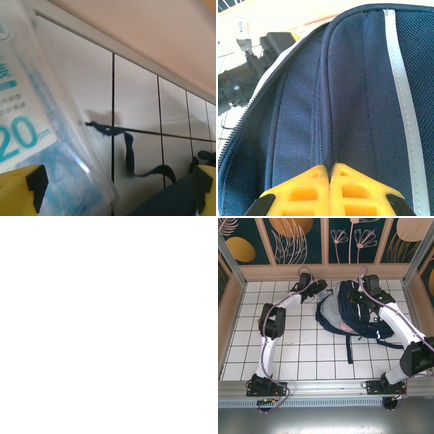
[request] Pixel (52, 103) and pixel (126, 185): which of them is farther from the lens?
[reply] pixel (126, 185)
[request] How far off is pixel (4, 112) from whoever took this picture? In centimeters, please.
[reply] 13.4
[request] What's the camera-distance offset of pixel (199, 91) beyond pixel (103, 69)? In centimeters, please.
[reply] 19.3
